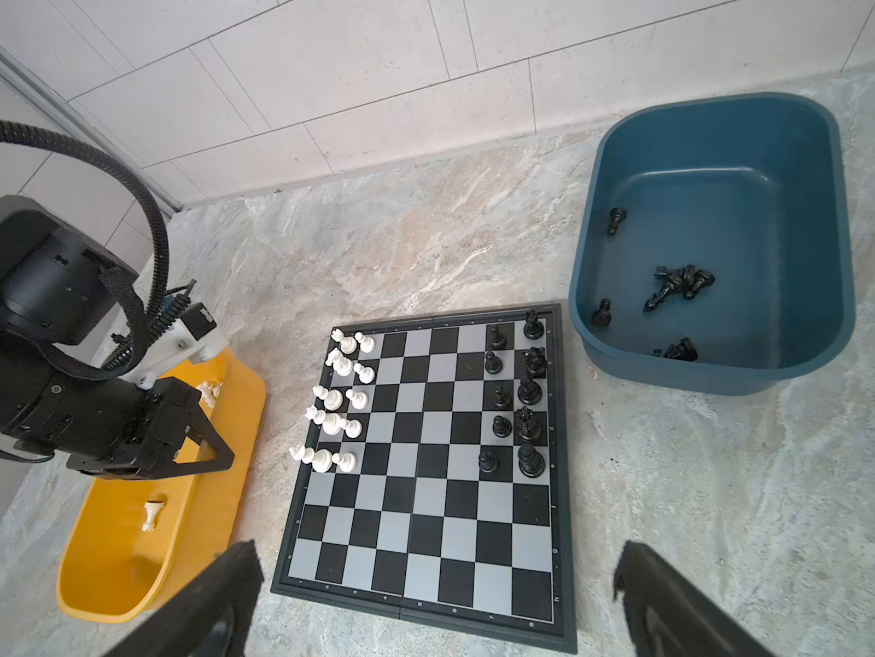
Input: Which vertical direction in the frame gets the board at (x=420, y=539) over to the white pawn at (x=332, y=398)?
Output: up
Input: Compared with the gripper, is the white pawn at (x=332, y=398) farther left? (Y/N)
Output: Y
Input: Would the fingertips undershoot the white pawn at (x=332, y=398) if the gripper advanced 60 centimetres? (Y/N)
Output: N
